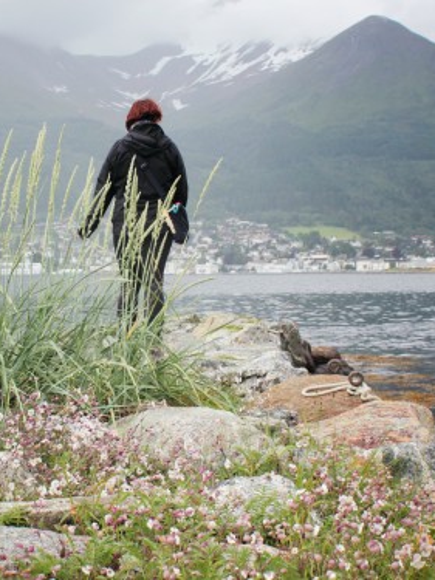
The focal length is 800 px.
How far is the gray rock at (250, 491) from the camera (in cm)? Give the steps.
Opposite edges: (214, 500), (299, 489)
Actual size ≈ 37.3 cm
Size in the image = √((299 − 214)² + (500 − 489)²) = 86 px
Depth = focal length × actual size ÷ size in the image = 800 × 37.3 ÷ 86 = 347.0 cm
